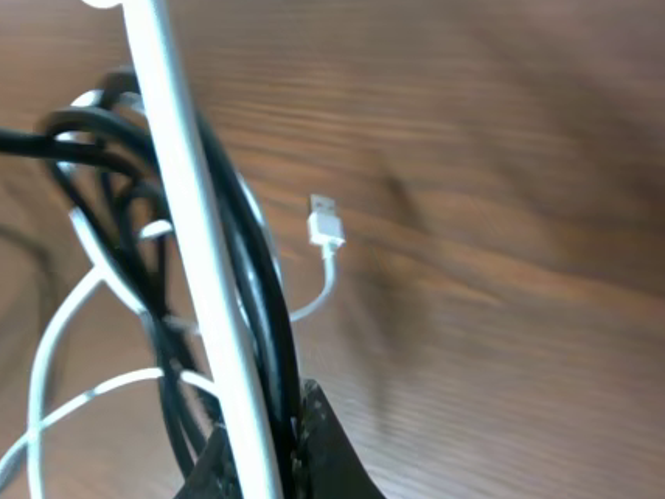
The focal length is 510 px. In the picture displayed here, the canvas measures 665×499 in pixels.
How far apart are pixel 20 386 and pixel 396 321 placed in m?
0.261

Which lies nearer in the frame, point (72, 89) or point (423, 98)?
point (423, 98)

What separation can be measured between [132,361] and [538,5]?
1.008 ft

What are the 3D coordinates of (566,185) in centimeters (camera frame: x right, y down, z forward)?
(11.0, -3.0, 25.6)

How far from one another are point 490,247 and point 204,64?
227mm

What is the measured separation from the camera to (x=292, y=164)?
304 mm

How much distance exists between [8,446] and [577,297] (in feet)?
1.158

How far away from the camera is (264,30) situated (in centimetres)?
33.6

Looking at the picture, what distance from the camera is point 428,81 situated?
291mm

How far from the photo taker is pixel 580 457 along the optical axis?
226 millimetres

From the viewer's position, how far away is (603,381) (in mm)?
231

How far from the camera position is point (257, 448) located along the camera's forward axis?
0.068 meters

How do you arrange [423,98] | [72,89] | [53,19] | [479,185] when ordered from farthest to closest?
[53,19], [72,89], [423,98], [479,185]

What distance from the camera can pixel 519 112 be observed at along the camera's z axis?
27.2cm

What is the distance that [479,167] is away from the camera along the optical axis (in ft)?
0.888

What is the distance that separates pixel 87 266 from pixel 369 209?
0.650 ft

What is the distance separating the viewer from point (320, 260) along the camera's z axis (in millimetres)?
282

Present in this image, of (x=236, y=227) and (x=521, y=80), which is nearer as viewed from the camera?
(x=236, y=227)

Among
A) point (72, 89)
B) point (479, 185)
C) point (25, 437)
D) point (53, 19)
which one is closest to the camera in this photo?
point (479, 185)

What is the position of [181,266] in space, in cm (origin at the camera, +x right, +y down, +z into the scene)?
(-10.1, 1.1, 32.4)

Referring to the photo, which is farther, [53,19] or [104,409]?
[53,19]

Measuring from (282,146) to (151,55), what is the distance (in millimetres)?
243

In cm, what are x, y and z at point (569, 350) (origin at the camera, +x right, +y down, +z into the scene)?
(10.3, 4.5, 23.8)
